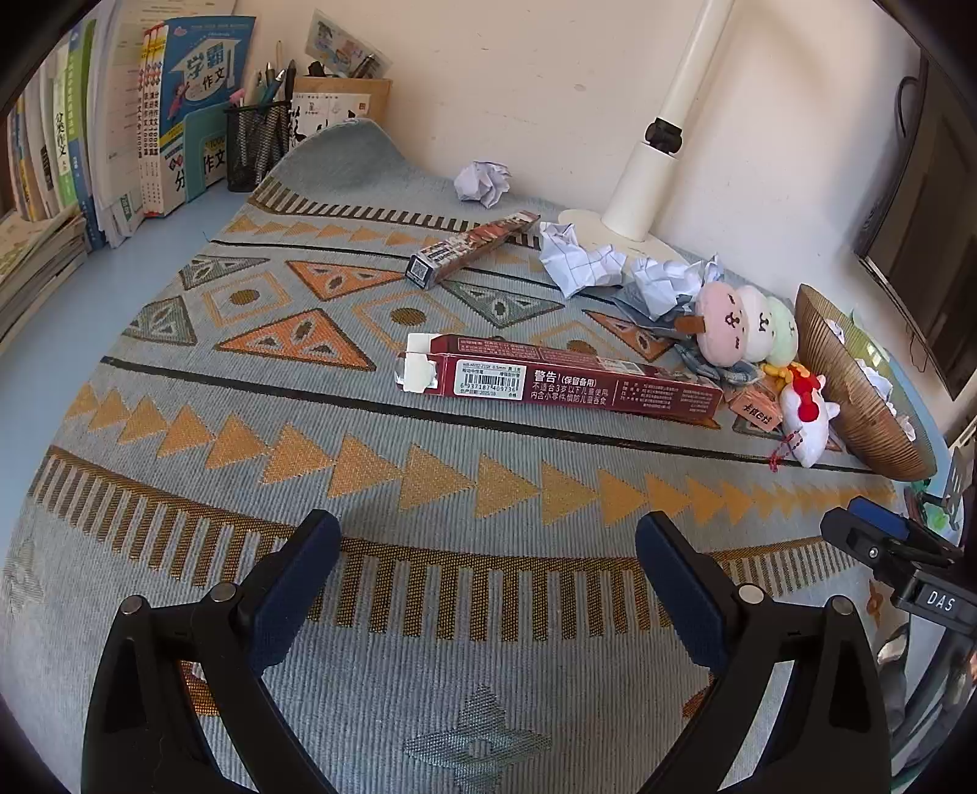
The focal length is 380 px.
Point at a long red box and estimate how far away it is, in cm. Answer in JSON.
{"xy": [562, 382], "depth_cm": 16.8}
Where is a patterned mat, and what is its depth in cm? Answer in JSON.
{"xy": [367, 489], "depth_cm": 12.8}
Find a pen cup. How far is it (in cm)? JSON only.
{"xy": [257, 147], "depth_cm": 25.9}
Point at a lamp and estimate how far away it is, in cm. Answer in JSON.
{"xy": [642, 178], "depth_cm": 28.1}
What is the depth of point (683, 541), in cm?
8.6
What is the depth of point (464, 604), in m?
0.11
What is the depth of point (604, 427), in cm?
17.6
